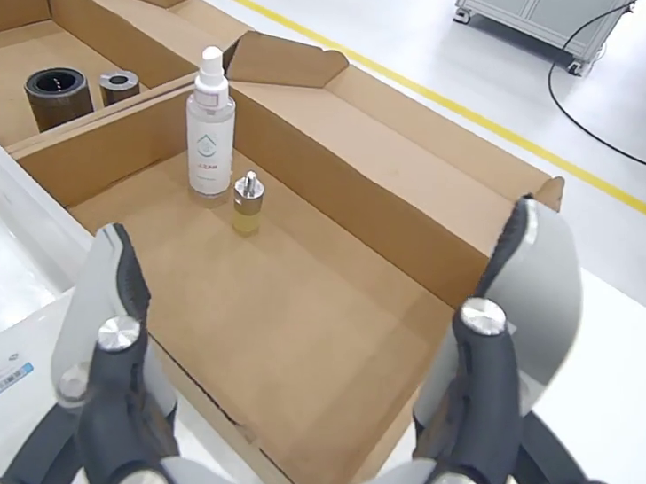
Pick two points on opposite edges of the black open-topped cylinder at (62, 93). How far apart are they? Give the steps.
Physical size ≈ 5.0 cm
Opposite edges: (30, 104), (88, 85)
Size in the image = √((88 − 30)² + (104 − 85)²) = 61 px
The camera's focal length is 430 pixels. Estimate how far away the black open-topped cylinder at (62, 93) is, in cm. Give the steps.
Depth = focal length × physical size / size in the image = 430 × 5.0 / 61 = 35.2 cm
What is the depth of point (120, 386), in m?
0.078
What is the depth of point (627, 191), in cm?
171.4
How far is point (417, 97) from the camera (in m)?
1.939
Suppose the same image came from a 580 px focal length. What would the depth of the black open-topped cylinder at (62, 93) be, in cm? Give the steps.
Depth = focal length × physical size / size in the image = 580 × 5.0 / 61 = 47.5 cm
